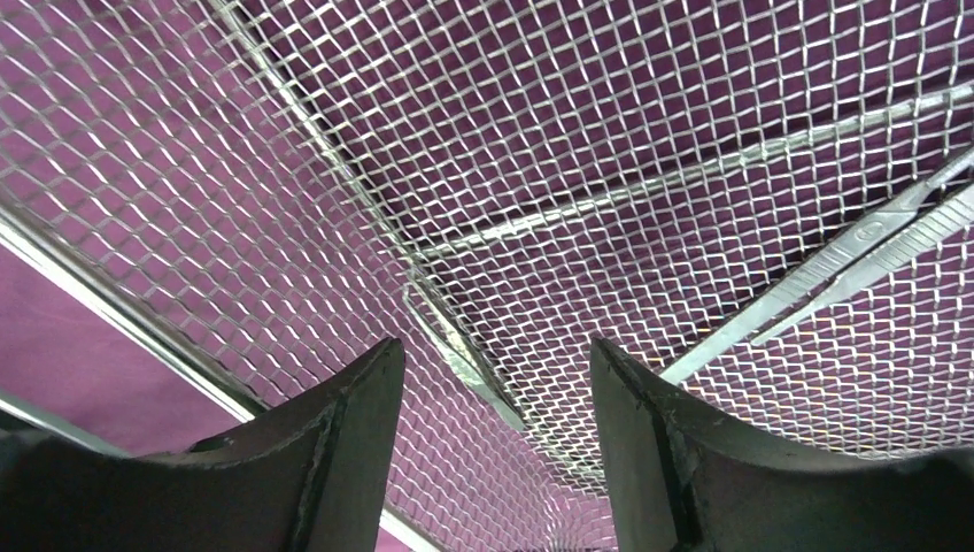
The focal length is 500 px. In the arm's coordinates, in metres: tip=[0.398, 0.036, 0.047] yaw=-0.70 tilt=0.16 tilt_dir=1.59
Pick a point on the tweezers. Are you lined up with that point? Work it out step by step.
Tweezers: pixel (878, 229)
Where the gripper would land: (503, 281)
Gap right in the picture ≈ 0.100 m
Gap up in the picture ≈ 0.036 m
Picture right, in the arm's axes = (cos(yaw), sin(yaw)) = (cos(-0.70), sin(-0.70)) = (0.765, -0.644)
Picture up, in the arm's axes = (-sin(yaw), cos(yaw)) = (0.644, 0.765)
Move = gap right × picture right + gap up × picture up = 0.100 × (0.765, -0.644) + 0.036 × (0.644, 0.765) = (0.100, -0.037) m
Goal = tip + move = (0.398, 0.036) + (0.100, -0.037) = (0.498, -0.001) m
Length of the move = √(0.100² + (-0.037)²) = 0.107 m
Lined up (within 0.02 m)? 0.107 ≥ 0.02, so no
